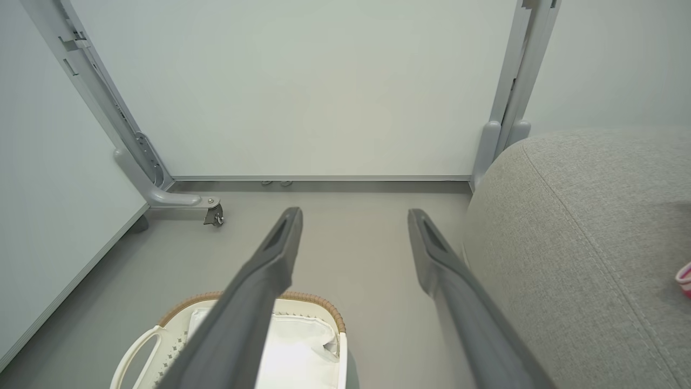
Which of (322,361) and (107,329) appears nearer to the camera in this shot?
(322,361)

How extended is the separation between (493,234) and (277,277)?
1.174ft

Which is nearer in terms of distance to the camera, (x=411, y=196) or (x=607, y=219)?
(x=607, y=219)

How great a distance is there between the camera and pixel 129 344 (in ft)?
1.738

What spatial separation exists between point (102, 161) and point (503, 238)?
85.0cm

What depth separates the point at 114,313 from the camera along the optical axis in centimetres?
58.9

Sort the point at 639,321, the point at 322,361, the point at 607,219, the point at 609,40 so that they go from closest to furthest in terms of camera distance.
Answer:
the point at 639,321 < the point at 607,219 < the point at 322,361 < the point at 609,40

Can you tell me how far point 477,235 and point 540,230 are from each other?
139 millimetres

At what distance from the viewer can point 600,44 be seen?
50.1cm

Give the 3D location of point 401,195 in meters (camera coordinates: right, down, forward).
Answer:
(0.169, 0.007, 0.798)

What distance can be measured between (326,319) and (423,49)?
1.805 feet

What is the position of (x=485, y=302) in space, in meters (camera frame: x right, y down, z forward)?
(0.036, 0.028, 0.068)

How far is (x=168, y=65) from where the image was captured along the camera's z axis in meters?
0.628

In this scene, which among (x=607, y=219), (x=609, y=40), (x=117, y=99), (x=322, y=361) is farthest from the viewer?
(x=117, y=99)

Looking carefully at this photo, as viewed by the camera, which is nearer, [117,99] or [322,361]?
[322,361]

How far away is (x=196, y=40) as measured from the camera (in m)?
0.585

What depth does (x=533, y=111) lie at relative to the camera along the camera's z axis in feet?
1.975

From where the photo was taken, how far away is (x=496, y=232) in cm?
35.4

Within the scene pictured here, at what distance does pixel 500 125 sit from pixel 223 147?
730 mm

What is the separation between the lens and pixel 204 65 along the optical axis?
0.621 m

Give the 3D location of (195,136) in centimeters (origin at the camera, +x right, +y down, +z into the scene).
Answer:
(-42.7, -16.3, 74.9)

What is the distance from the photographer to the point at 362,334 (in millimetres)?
506

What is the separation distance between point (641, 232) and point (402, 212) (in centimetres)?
53.5
